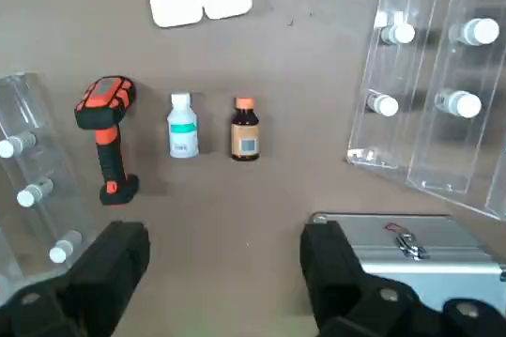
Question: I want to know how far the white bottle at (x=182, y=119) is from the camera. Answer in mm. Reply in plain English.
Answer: The camera is 558 mm from the white bottle at (x=182, y=119).

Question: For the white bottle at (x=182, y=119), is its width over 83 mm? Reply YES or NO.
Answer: NO.

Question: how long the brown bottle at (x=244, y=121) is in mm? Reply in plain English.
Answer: I'd put the brown bottle at (x=244, y=121) at 98 mm.

